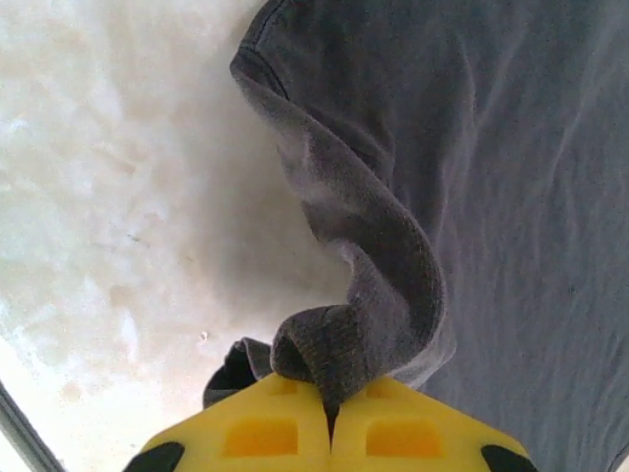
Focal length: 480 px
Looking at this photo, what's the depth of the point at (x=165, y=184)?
8.9 inches
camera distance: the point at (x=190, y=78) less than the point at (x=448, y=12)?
Yes
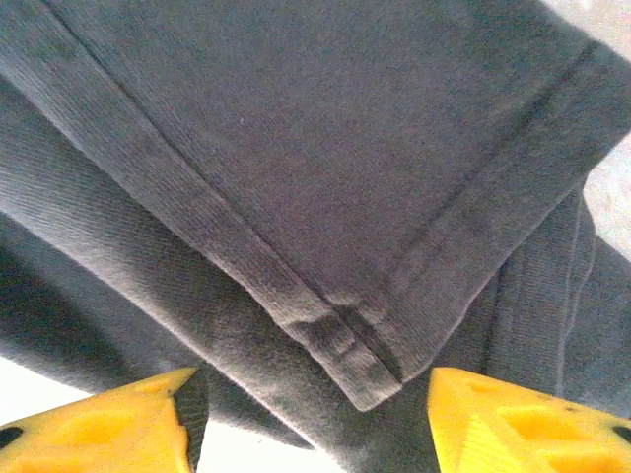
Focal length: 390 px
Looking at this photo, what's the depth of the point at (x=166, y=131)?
3.9 inches
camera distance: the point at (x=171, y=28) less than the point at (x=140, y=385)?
No
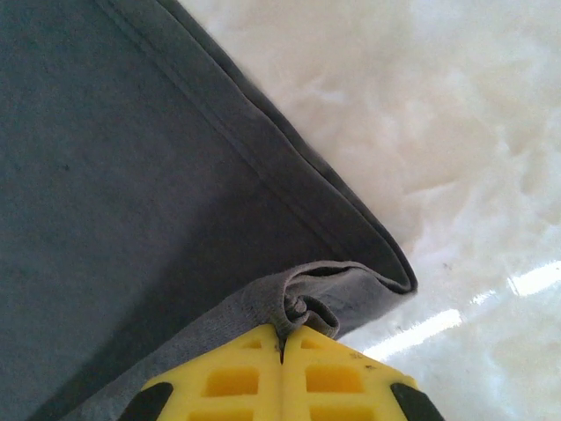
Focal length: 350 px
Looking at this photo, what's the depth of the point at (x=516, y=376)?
6.4 inches
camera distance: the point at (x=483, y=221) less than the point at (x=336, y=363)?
No
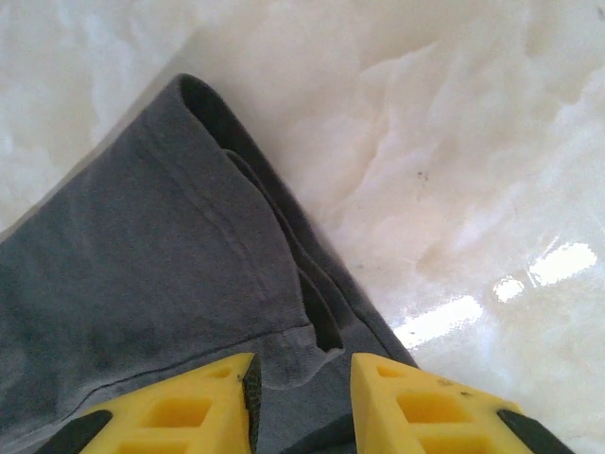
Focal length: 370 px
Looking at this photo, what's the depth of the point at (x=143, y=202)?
5.3 inches
